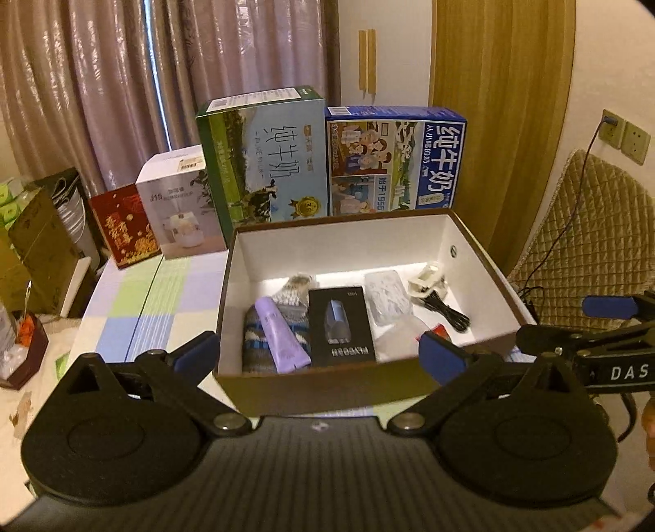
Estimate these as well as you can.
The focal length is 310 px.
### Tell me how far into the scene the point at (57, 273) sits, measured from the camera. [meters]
0.90 m

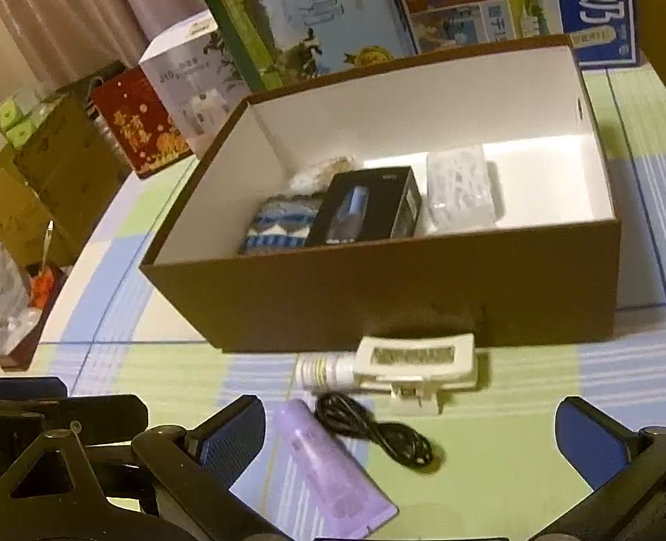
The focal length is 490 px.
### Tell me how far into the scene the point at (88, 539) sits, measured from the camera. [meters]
0.05 m

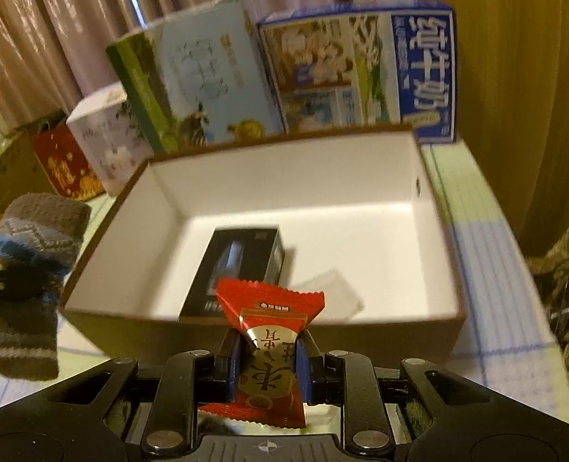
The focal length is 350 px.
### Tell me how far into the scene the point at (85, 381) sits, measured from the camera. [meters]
0.07 m

